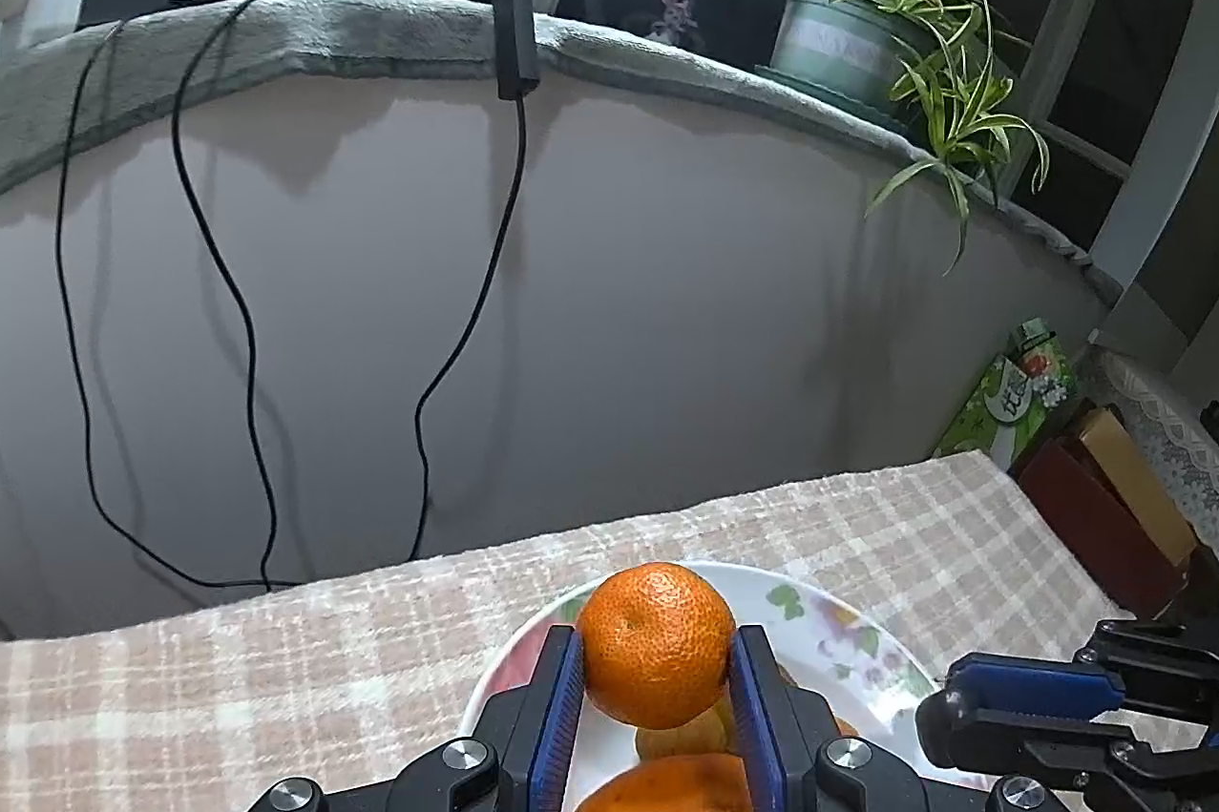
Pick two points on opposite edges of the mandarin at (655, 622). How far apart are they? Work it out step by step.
Real size ≈ 3.6 cm
Edges: (645, 564), (673, 728)
Size in the image = √((673 - 645)² + (728 - 564)²) = 166 px
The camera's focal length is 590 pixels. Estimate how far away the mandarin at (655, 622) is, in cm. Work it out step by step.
Depth = focal length · real size / size in the image = 590 · 3.6 / 166 = 12.8 cm
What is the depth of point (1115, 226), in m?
1.27
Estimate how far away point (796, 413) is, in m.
0.59
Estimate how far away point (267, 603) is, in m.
0.18
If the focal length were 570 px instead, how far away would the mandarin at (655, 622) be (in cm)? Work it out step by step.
Depth = focal length · real size / size in the image = 570 · 3.6 / 166 = 12.4 cm
